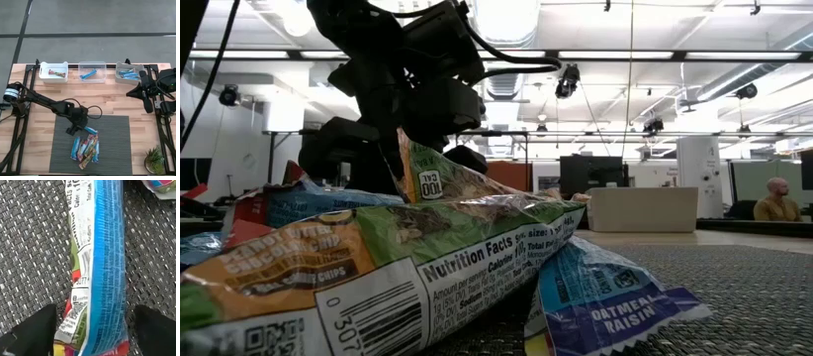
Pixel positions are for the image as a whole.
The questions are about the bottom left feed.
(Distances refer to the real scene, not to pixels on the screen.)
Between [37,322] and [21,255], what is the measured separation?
0.047m

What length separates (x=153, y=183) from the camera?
0.109 metres

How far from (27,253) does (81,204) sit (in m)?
0.041

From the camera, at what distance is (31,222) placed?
0.393ft

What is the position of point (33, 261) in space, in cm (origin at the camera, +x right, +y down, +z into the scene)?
(-3.0, -0.4, 11.6)

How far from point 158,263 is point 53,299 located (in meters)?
0.060

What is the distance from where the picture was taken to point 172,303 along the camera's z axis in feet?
0.377

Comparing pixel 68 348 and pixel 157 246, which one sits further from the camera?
pixel 157 246

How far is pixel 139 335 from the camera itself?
9.7cm

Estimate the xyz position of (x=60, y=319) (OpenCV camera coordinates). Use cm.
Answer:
(-1.5, 2.7, 11.1)

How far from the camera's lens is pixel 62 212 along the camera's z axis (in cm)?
12.2

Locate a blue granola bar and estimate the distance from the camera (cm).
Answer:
(101, 255), 8.8 cm

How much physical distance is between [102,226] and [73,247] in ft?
0.058

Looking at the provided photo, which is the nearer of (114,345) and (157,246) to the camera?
(114,345)

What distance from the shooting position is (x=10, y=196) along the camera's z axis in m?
0.122

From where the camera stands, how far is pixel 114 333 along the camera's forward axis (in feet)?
0.298

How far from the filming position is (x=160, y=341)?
0.079 metres
